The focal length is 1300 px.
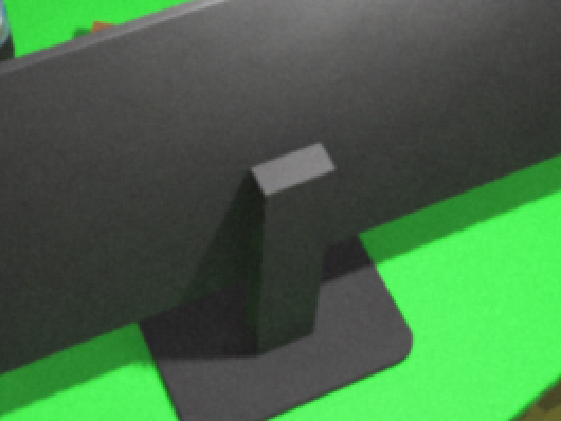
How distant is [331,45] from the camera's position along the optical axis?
0.845 m

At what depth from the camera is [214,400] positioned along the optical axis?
3.689 feet

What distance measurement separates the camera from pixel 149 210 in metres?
0.916

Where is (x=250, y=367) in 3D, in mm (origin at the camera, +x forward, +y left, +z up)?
(1142, 25, -136)

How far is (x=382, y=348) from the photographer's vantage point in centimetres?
115.6

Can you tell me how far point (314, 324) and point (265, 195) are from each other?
0.257 meters

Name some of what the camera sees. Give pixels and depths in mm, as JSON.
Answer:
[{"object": "monitor", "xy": [242, 151], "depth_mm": 905}]

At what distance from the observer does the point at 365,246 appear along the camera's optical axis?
1.219m

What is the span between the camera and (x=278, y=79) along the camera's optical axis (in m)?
0.851

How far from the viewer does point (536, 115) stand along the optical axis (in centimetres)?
106.2

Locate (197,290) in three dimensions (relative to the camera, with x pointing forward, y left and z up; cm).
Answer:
(105.2, 6.6, -6.4)

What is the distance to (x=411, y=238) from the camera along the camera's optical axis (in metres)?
1.226

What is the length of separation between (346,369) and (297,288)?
116 mm
